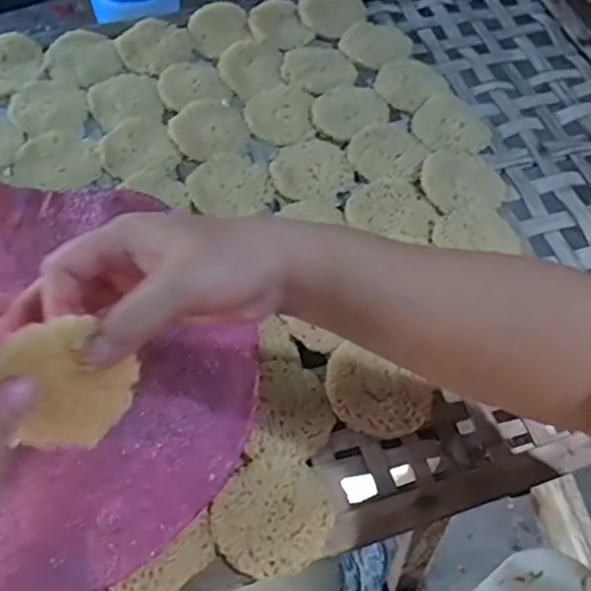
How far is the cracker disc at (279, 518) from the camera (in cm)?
39.3
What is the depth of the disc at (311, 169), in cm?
56.1
